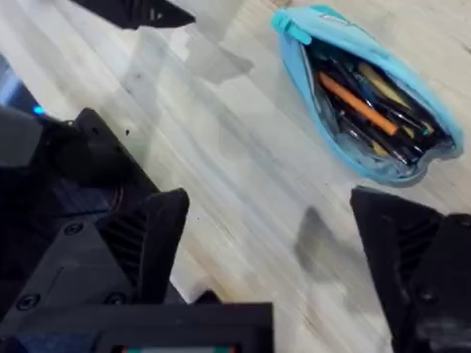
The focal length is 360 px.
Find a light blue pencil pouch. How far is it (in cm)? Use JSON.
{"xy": [305, 25], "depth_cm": 34.1}
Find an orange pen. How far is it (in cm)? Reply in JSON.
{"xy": [371, 114], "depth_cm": 35.7}
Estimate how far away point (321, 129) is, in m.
0.331
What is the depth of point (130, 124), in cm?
52.4
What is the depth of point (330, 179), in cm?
41.7
